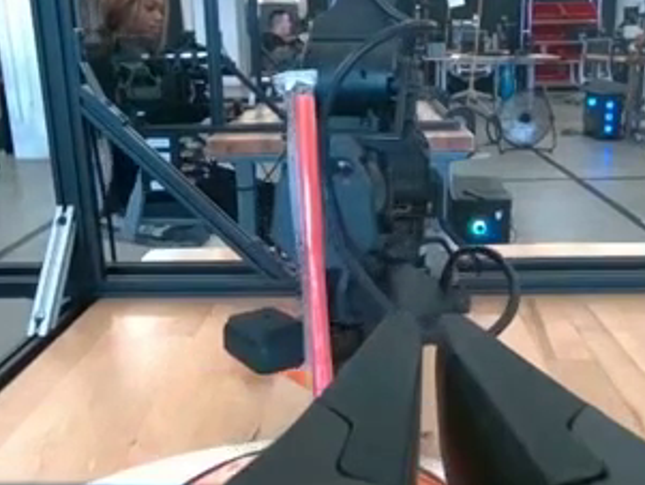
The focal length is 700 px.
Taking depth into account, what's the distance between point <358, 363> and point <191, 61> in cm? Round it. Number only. 228
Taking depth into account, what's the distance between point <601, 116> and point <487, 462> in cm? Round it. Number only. 495
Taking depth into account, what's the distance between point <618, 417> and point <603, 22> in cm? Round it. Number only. 471
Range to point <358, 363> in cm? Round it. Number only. 9
